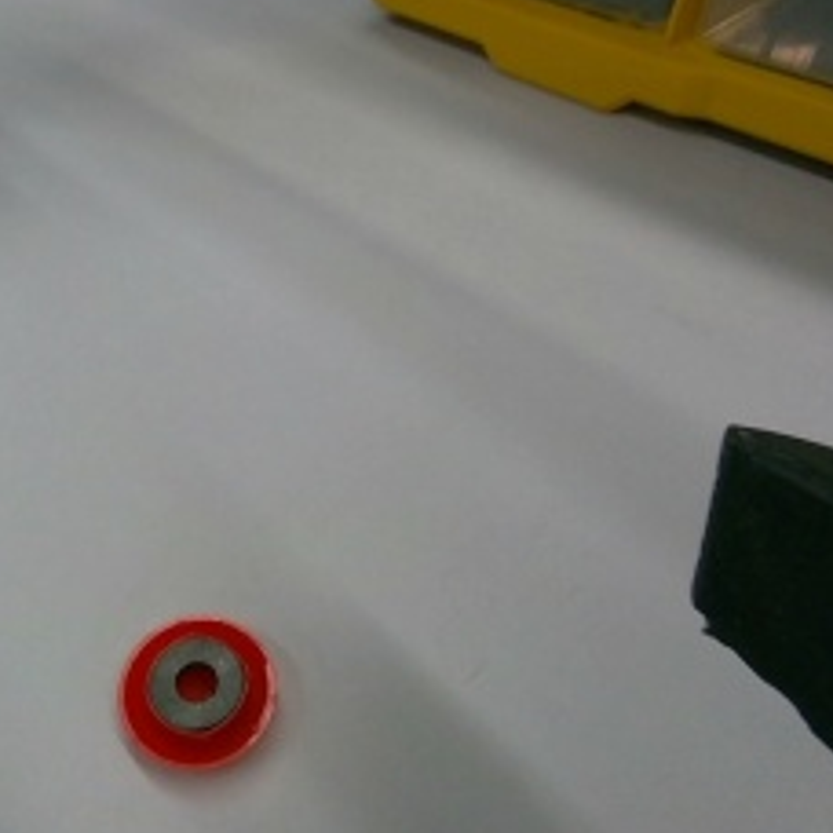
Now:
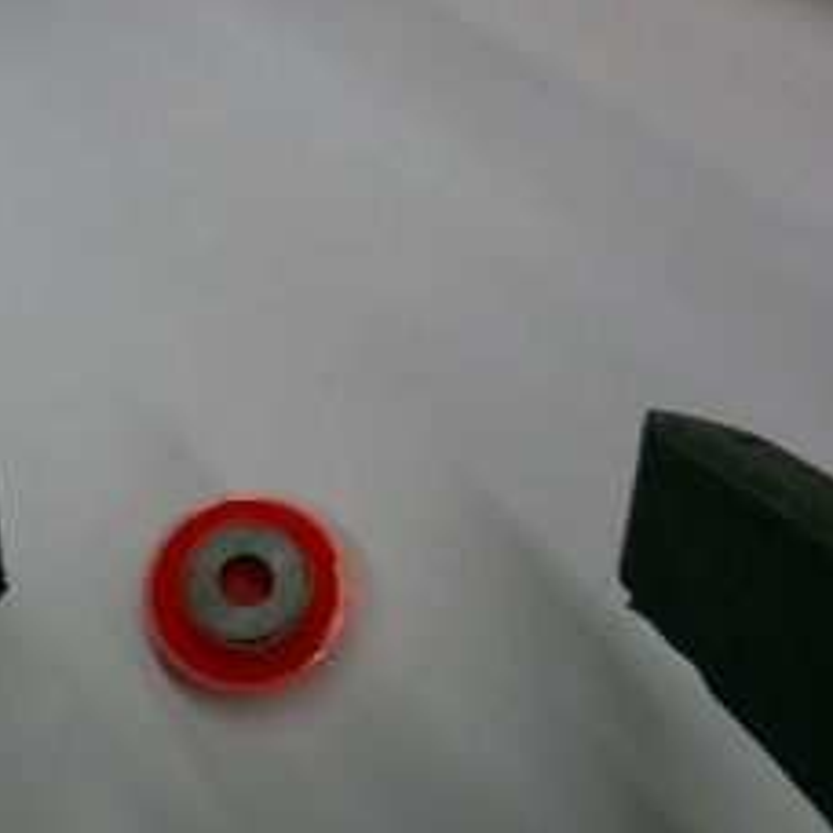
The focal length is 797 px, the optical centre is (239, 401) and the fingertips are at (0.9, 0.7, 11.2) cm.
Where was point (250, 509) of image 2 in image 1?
[199, 627]
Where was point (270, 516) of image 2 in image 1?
[215, 632]
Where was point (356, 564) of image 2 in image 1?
[282, 668]
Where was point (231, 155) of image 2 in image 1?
[182, 344]
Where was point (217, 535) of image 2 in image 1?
[174, 647]
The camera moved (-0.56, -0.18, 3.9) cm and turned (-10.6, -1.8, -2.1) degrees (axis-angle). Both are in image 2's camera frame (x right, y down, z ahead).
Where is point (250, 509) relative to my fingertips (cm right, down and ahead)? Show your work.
Match in image 1: (199, 627)
Lens distortion: small
Without the rotation = (199, 627) rotated by (10.6, 1.8, 2.1) degrees = (220, 473)
Disparity in y = 473 - 509 = -36 px
Pixels from centre = 473 - 401 = 72 px
Depth = (focal length * move down - pixels from centre * move ahead) / disparity = (797 * (-0.18) - 72 * 3.9) / (-36) = (-143.46 - 280.8) / (-36) = -424.26 / (-36) = 11.8 cm
Right of the camera = (x - centre x) * depth / focal length = (250 - 239) * 11.8 / 797 = 0.2 cm
Down from the camera = (y - centre y) * depth / focal length = (509 - 401) * 11.8 / 797 = 1.6 cm
Offset = (right, down, depth) - fingertips = (0.2, 1.6, 11.8) - (0.9, 0.7, 11.2) = (-0.7, 0.9, 0.6) cm
If I closed now, would that point be between the fingertips? maybe
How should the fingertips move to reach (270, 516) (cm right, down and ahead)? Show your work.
Match in image 1: (215, 632)
Lens distortion: small
Without the rotation = (215, 632) rotated by (10.6, 1.8, 2.1) degrees = (235, 478)
Disparity in y = 478 - 516 = -38 px
Pixels from centre = 478 - 401 = 77 px
Depth = (focal length * move down - pixels from centre * move ahead) / disparity = (797 * (-0.18) - 77 * 3.9) / (-38) = (-143.46 - 300.3) / (-38) = -443.76 / (-38) = 11.7 cm
Right of the camera = (x - centre x) * depth / focal length = (270 - 239) * 11.7 / 797 = 0.5 cm
Down from the camera = (y - centre y) * depth / focal length = (516 - 401) * 11.7 / 797 = 1.7 cm
Offset = (right, down, depth) - fingertips = (0.5, 1.7, 11.7) - (0.9, 0.7, 11.2) = (-0.4, 1.0, 0.5) cm
If I closed now, would that point be between the fingertips? maybe
